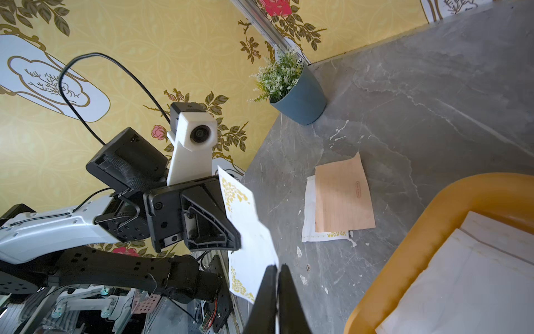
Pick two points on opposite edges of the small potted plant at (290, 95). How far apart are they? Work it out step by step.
Physical size ≈ 18.5 cm
Edges: (267, 66), (312, 122)
Apparent size = sqrt((312 - 267)^2 + (122 - 66)^2) = 72 px
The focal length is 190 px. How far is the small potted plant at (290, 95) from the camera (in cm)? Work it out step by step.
Depth = focal length * physical size / apparent size = 190 * 18.5 / 72 = 48.8 cm
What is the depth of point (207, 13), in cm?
63.0
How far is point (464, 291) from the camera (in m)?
0.186
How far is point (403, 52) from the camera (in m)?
0.420
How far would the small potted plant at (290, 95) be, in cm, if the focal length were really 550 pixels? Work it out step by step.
Depth = focal length * physical size / apparent size = 550 * 18.5 / 72 = 141.3 cm
